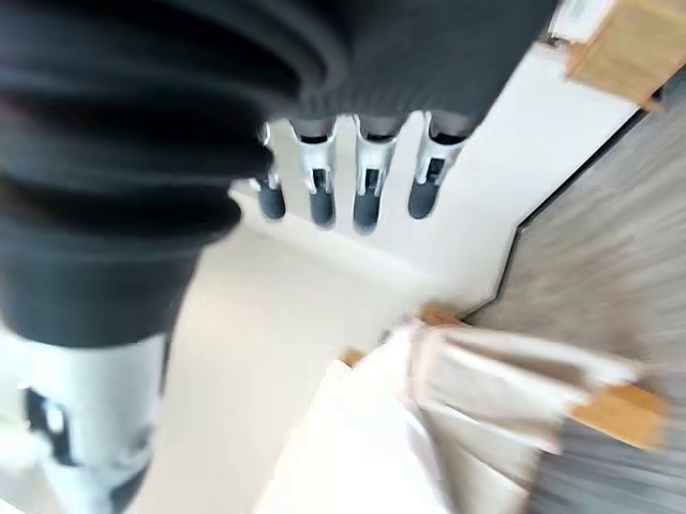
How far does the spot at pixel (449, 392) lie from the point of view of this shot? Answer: 0.796 meters
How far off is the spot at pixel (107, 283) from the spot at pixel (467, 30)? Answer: 0.114 meters
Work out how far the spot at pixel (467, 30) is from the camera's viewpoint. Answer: 0.077 meters
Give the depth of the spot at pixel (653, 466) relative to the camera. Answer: 0.740 meters
